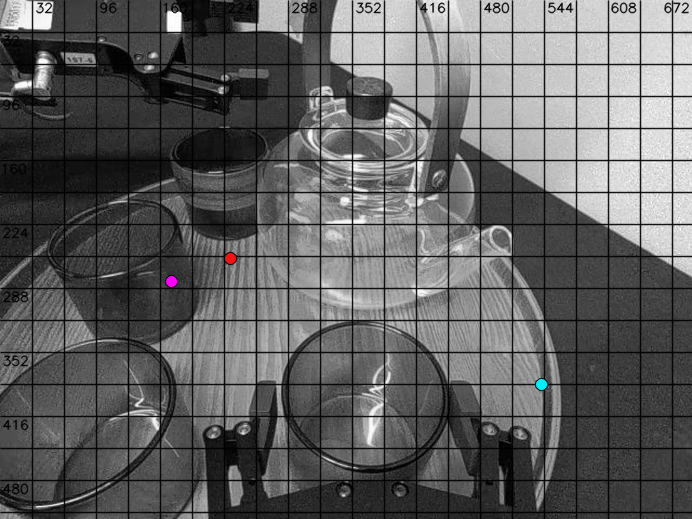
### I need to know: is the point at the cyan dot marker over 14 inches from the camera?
No.

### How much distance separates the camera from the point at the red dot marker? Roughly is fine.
12 inches.

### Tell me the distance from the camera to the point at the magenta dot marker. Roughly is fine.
9 inches.

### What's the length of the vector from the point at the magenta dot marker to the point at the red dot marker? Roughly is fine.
3 inches.

